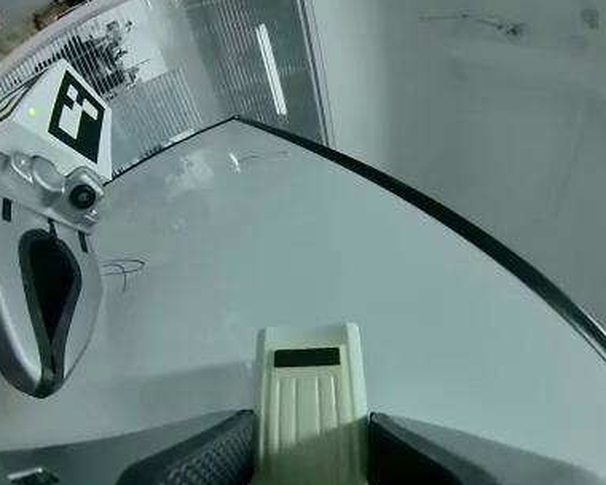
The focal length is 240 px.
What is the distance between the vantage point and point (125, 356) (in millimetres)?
170

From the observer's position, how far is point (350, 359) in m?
0.10

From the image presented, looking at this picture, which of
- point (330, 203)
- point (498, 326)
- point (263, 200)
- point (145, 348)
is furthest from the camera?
point (263, 200)

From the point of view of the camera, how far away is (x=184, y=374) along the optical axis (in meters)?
0.15

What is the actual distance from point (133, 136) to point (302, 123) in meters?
0.96

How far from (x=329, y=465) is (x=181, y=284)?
203 millimetres

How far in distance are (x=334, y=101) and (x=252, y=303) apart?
1699 mm

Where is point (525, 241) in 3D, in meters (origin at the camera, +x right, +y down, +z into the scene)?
(1.909, -0.108, 1.644)

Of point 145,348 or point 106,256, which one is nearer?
point 145,348

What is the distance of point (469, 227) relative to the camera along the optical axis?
19.5 centimetres

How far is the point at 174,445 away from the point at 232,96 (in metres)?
1.53

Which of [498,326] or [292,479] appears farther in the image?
[498,326]

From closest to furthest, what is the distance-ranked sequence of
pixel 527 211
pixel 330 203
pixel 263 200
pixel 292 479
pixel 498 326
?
pixel 292 479
pixel 498 326
pixel 330 203
pixel 263 200
pixel 527 211

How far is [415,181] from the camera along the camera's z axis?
215.6 centimetres

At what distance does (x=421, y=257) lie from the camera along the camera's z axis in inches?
7.18

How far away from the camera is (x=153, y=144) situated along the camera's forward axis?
3.940 ft

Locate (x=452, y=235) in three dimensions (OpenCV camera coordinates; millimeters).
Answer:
(130, -11, 193)

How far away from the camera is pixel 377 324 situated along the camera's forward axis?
149 millimetres

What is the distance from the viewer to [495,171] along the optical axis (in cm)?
172.1

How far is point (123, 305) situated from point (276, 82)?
4.830ft

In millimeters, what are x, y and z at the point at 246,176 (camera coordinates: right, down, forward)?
(-82, -98, 356)

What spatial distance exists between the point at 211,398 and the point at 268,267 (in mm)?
115

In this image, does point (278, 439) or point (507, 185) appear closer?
point (278, 439)
